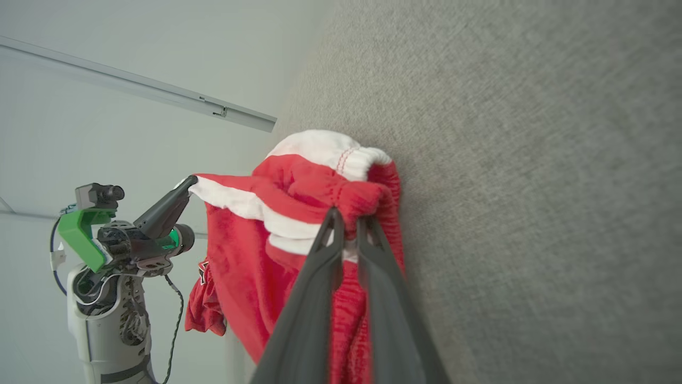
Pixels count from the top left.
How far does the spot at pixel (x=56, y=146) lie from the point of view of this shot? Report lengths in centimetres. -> 73.2 centimetres.
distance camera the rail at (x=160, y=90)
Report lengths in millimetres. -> 653 millimetres.
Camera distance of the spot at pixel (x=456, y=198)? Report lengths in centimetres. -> 9.8 centimetres.
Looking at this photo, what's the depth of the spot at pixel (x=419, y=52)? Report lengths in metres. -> 0.123 metres.
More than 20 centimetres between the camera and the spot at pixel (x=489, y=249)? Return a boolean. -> False
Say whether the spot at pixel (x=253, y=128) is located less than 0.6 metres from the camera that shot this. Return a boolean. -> False
